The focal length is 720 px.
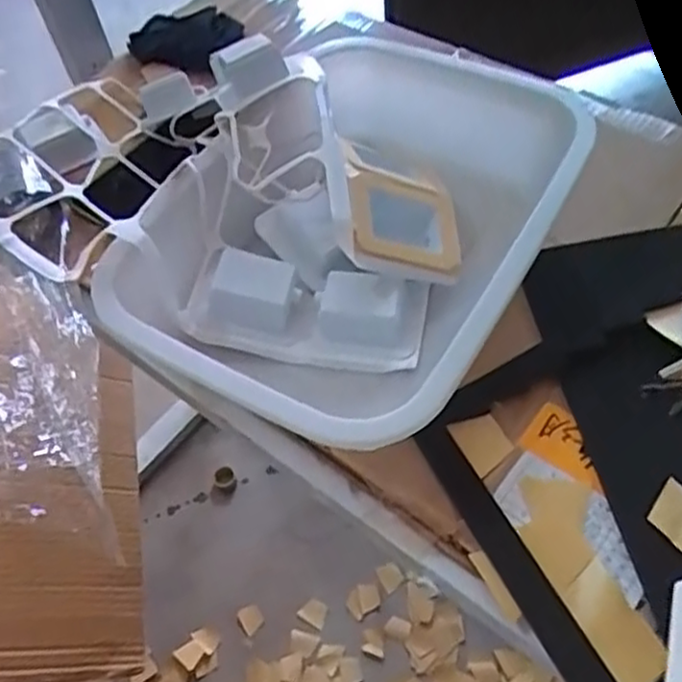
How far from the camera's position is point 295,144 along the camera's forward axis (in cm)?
55.5

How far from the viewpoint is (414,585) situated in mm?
1026

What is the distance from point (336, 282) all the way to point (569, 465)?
0.197 m

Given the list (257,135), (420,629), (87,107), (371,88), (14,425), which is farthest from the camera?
(420,629)

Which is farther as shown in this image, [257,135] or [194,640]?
[194,640]

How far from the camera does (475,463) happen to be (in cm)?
45.6

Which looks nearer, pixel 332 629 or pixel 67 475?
pixel 67 475

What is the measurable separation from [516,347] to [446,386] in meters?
0.107

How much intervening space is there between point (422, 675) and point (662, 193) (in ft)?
2.280

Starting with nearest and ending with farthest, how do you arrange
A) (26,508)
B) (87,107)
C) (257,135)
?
1. (26,508)
2. (257,135)
3. (87,107)

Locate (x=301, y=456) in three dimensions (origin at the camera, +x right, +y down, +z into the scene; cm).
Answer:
(-2.6, 7.7, 47.7)

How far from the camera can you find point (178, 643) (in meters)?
1.015

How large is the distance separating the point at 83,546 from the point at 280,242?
331mm

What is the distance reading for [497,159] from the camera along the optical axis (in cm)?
61.2

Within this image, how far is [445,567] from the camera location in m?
0.430

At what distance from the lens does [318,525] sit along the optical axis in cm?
113.0

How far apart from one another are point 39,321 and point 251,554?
2.200ft

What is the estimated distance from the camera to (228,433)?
3.747 ft

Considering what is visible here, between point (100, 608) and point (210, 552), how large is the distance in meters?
0.466

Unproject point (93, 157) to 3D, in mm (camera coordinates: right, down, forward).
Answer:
(-223, -166, 648)

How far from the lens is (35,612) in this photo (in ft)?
2.034

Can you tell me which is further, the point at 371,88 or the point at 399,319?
the point at 371,88

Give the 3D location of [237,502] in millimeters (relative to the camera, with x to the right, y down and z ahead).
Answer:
(-162, 254, 1127)
